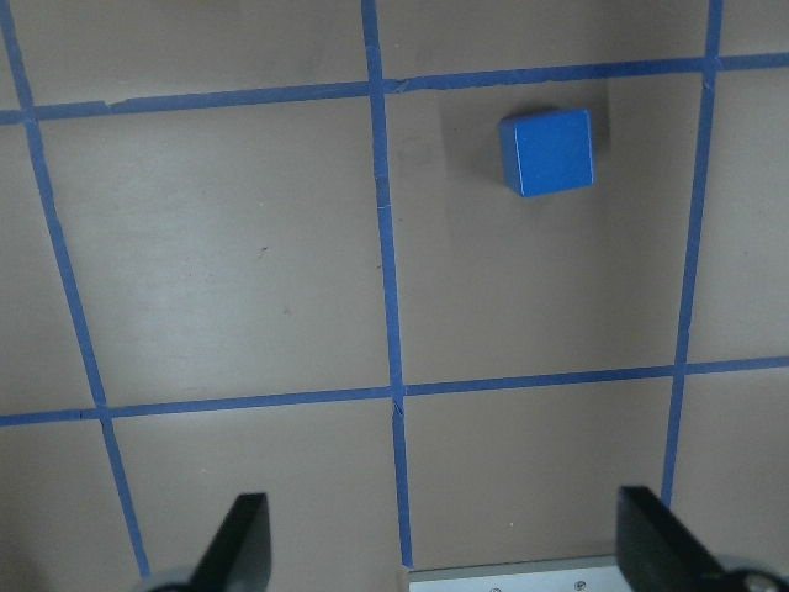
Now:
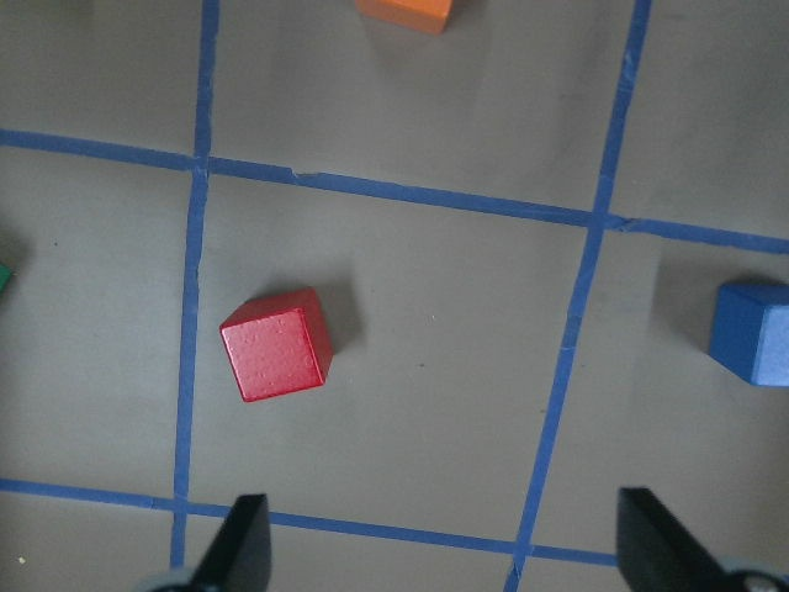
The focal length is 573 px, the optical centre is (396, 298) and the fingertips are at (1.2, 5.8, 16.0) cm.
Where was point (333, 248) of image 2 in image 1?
[160, 163]
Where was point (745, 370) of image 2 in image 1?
[519, 188]
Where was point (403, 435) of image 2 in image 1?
[268, 315]
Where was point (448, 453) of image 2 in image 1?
[310, 321]
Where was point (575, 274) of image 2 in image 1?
[370, 140]
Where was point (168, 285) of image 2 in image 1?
[34, 226]
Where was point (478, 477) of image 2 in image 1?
[342, 337]
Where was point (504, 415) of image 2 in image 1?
[347, 277]
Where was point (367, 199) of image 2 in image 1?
[176, 113]
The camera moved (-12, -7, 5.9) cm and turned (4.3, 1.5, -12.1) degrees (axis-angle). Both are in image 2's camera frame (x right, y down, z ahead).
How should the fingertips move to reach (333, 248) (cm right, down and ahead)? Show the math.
Match in image 1: (160, 163)
Lens distortion: small
Corrected for the turn = (160, 163) rotated by (-4.3, -1.5, 12.1) degrees = (176, 159)
Shift in x = 176 - 333 = -157 px
Pixels from centre = 176 - 396 = -220 px
Depth = (focal length · move right - pixels from centre · move ahead) / shift = (573 · (-12) - (-220) · 5.9) / (-157) = (-6876 - (-1298)) / (-157) = -5578 / (-157) = 35.5 cm
Right of the camera = (x - centre x) · depth / focal length = (333 - 396) · 35.5 / 573 = -3.9 cm
Down from the camera = (y - centre y) · depth / focal length = (248 - 298) · 35.5 / 573 = -3.1 cm
Offset = (right, down, depth) - fingertips = (-3.9, -3.1, 35.5) - (1.2, 5.8, 16.0) = (-5.1, -8.9, 19.5) cm
Between the fingers? no
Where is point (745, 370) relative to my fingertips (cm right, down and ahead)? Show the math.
Match in image 1: (519, 188)
Lens distortion: small
Corrected for the turn = (519, 188) rotated by (-4.3, -1.5, 12.1) degrees = (518, 258)
Shift in x = 518 - 745 = -227 px
Pixels from centre = 518 - 396 = 122 px
Depth = (focal length · move right - pixels from centre · move ahead) / shift = (573 · (-12) - 122 · 5.9) / (-227) = (-6876 - 719.8) / (-227) = -7595.8 / (-227) = 33.5 cm
Right of the camera = (x - centre x) · depth / focal length = (745 - 396) · 33.5 / 573 = 20.4 cm
Down from the camera = (y - centre y) · depth / focal length = (370 - 298) · 33.5 / 573 = 4.2 cm
Offset = (right, down, depth) - fingertips = (20.4, 4.2, 33.5) - (1.2, 5.8, 16.0) = (19.2, -1.6, 17.5) cm
Between the fingers? no
